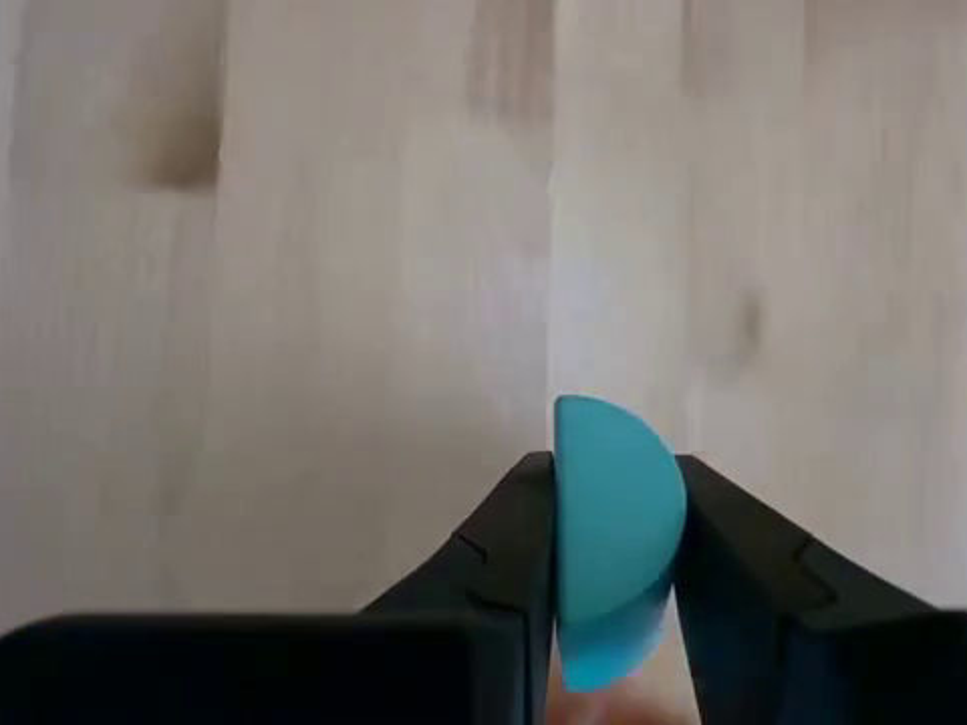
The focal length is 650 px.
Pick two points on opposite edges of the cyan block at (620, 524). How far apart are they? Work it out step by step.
Physical size ≈ 4.0 cm
Edges: (619, 406), (623, 676)
Size in pixels = √((623 - 619)² + (676 - 406)²) = 270 px
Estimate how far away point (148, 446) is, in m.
0.165
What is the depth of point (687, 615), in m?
0.087
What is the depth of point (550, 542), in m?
0.077
